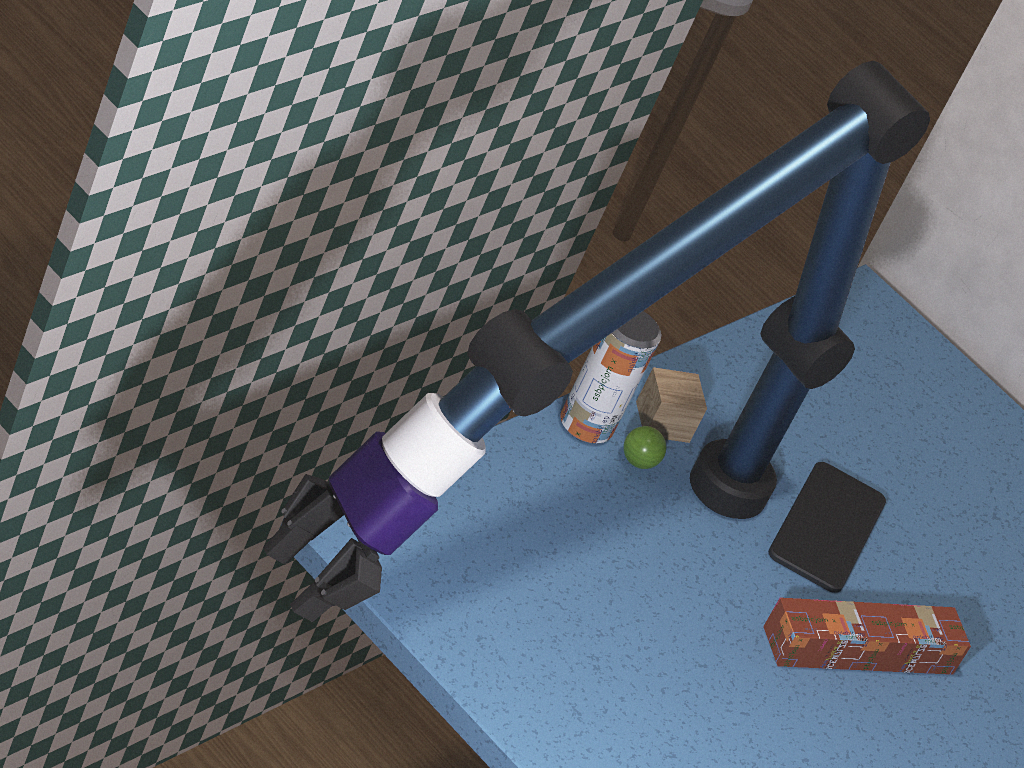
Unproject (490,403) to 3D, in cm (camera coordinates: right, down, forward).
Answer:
(-1.7, 1.5, 261.4)

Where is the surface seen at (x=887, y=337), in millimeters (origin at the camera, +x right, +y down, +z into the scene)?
(379, -47, 3336)

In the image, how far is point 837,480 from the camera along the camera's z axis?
10.286ft

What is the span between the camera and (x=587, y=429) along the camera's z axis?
305.0 centimetres

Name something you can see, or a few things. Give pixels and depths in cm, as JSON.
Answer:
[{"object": "block", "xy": [672, 403], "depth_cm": 307.5}, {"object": "can", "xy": [610, 380], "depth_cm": 300.9}]

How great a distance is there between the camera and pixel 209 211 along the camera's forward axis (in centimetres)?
307.2

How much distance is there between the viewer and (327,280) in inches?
131.08

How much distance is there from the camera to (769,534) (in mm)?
3060

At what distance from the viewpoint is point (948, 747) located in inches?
115.55

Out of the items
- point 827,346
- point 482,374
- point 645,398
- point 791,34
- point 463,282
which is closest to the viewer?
point 482,374

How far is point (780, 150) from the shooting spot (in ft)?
8.828

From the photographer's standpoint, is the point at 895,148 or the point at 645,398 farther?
the point at 645,398

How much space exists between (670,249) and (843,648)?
482mm

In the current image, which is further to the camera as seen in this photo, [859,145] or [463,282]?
[463,282]

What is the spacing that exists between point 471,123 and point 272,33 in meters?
0.418

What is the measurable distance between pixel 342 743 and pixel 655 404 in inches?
41.75

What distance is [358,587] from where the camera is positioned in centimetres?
262.8

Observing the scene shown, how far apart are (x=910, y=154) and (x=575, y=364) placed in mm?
922
